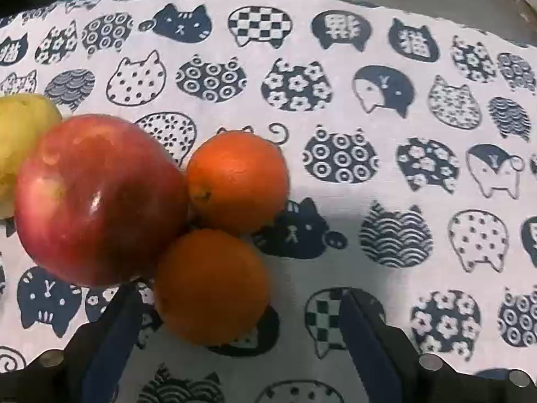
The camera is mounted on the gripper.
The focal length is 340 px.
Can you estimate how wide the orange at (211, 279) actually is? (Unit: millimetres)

42 millimetres

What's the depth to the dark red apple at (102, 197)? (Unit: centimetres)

10.4 centimetres

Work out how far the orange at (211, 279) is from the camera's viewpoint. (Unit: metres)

0.113 metres

